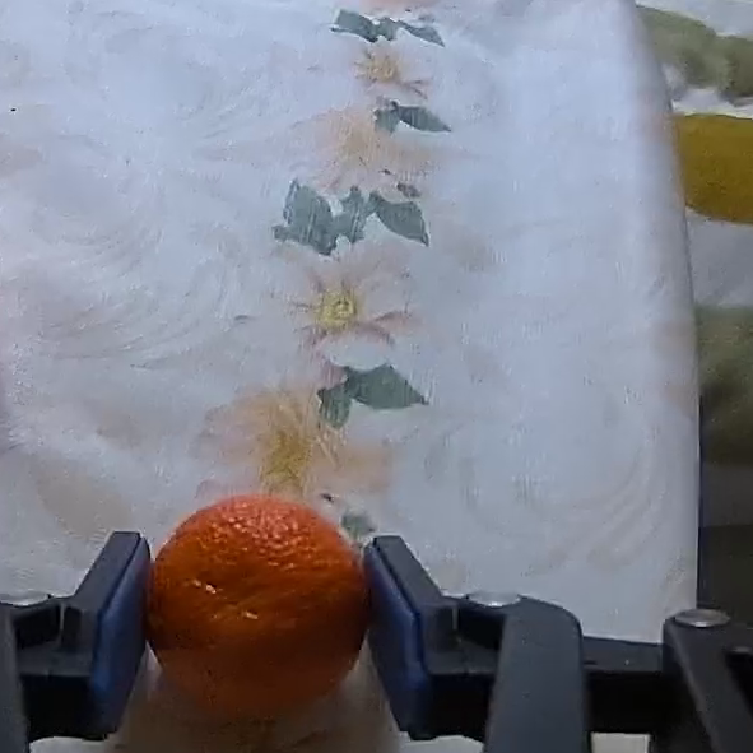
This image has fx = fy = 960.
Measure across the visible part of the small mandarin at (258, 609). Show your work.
Physical size: about 3.2 cm
Edges: (258, 493), (258, 721)
Size in pixels = 721 - 493 = 228 px
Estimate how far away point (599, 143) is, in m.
0.25
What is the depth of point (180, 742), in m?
0.15
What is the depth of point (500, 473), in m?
0.18
